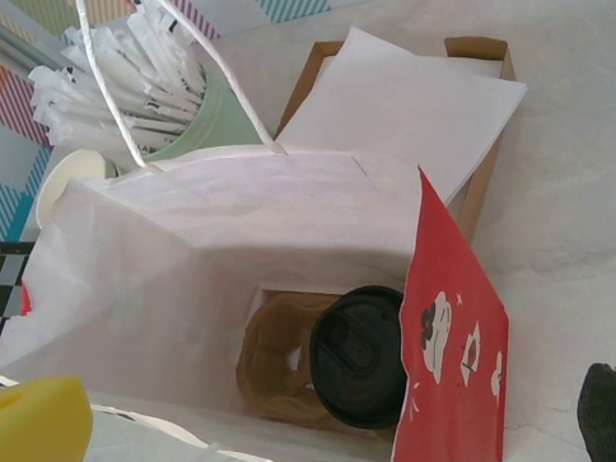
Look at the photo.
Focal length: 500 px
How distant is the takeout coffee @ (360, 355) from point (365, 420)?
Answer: 3.8 cm
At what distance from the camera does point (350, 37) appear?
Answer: 49.6 cm
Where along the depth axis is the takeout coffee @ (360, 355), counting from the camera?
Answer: 31.3 cm
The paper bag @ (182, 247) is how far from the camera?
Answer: 36.8 cm
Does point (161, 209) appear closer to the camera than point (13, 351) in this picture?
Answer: No
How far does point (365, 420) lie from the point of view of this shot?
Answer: 30.0 cm
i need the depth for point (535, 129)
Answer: 44.0 cm
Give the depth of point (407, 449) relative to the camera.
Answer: 17.0 cm
